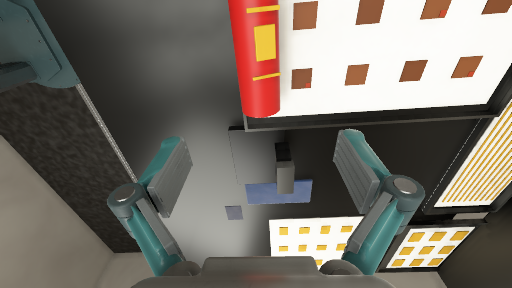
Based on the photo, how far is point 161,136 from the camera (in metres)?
0.624

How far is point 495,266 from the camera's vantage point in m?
0.811

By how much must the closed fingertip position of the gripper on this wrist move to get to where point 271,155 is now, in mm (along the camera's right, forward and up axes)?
(44, 493, -33)

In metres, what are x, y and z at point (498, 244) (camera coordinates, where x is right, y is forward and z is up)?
(0.938, 0.796, -0.389)

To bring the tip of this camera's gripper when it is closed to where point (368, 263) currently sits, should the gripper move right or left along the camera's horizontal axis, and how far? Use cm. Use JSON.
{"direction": "right", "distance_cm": 3.5}

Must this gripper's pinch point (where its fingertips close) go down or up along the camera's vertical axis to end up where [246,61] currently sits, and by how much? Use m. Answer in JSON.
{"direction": "up", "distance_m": 0.161}

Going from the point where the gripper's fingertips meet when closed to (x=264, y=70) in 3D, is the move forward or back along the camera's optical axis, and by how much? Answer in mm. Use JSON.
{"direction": "forward", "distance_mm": 266}

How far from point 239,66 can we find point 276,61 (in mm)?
75

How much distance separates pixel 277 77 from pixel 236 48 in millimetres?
100

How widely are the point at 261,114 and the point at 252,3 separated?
8.00 inches

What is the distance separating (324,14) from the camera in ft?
1.382

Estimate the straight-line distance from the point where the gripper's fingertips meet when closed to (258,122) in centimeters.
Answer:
44.6

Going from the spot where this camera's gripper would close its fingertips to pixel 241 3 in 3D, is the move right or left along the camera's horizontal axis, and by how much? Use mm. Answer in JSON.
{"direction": "left", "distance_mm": 28}

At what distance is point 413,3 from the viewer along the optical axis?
0.409 m

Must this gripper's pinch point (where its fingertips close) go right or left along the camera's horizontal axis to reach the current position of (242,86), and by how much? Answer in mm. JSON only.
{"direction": "left", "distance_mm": 32}

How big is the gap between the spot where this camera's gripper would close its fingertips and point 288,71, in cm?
40.0

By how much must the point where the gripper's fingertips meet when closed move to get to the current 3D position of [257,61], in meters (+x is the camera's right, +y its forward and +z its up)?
(-0.001, 0.251, 0.158)

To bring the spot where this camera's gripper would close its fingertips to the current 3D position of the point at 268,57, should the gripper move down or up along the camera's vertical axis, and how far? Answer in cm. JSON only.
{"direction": "up", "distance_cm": 16.6}

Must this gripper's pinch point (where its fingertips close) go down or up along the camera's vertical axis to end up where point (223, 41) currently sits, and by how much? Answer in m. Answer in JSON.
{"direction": "up", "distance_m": 0.236}

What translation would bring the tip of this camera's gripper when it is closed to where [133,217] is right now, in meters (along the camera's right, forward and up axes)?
(-0.057, -0.046, -0.030)
